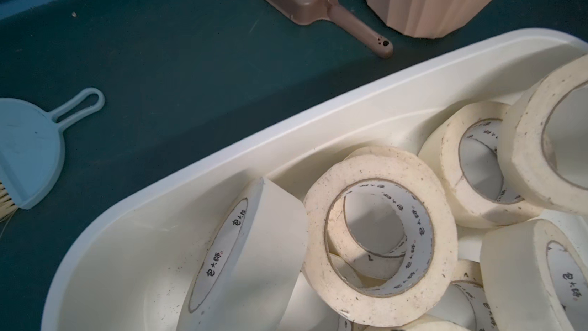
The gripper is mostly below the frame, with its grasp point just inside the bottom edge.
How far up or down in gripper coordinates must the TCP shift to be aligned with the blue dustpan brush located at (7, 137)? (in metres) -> up: 0.028 metres
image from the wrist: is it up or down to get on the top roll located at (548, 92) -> up
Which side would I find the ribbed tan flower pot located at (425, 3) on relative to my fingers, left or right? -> right
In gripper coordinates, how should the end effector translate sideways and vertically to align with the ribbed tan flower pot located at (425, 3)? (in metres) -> right: 0.138 metres, up: 0.140 metres
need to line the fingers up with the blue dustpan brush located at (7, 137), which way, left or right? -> left
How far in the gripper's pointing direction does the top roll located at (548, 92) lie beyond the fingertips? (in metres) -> approximately 0.135 metres
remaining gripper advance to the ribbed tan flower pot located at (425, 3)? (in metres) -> approximately 0.238 metres
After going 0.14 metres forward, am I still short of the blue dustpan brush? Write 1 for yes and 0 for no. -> 1
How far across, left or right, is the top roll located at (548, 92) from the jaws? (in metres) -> right: 0.199 metres
